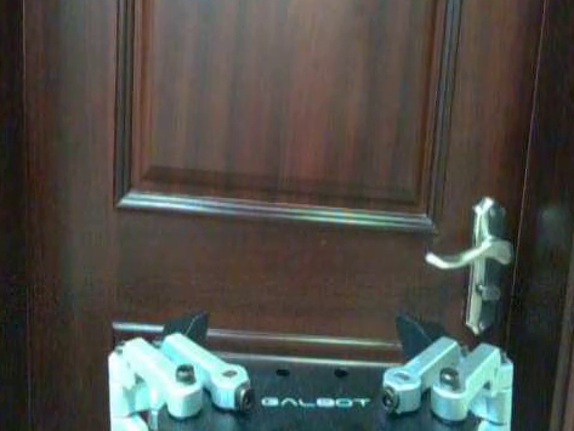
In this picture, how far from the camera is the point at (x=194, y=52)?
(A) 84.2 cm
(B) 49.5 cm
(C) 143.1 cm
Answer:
(B) 49.5 cm
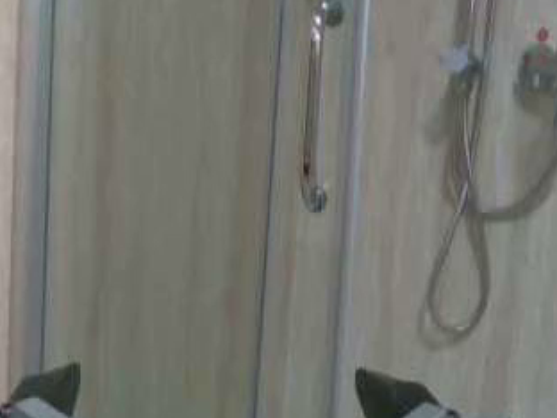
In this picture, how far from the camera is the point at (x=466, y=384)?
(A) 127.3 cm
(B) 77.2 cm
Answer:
(A) 127.3 cm
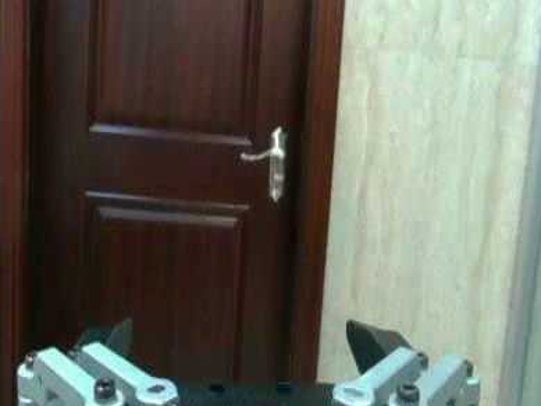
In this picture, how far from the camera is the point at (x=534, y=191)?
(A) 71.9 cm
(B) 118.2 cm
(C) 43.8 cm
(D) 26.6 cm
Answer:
(B) 118.2 cm
